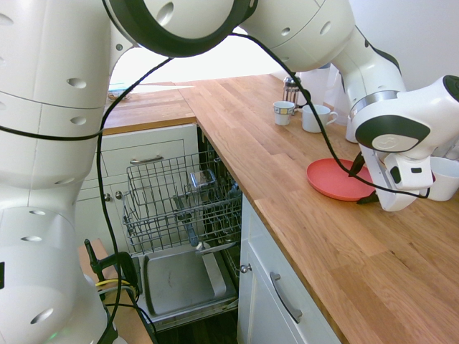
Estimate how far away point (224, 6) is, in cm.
20.3
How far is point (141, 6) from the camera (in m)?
0.19
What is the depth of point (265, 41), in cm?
32.0
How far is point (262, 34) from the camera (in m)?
0.31
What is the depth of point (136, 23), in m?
0.20
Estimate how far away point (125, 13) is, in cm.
20.0
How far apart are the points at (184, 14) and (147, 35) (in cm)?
3.2
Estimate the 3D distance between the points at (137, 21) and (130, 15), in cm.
0.6
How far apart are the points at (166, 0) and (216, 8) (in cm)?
3.6
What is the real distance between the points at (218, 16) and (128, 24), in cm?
6.8
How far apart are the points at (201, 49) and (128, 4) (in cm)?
5.8
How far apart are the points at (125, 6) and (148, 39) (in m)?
0.03
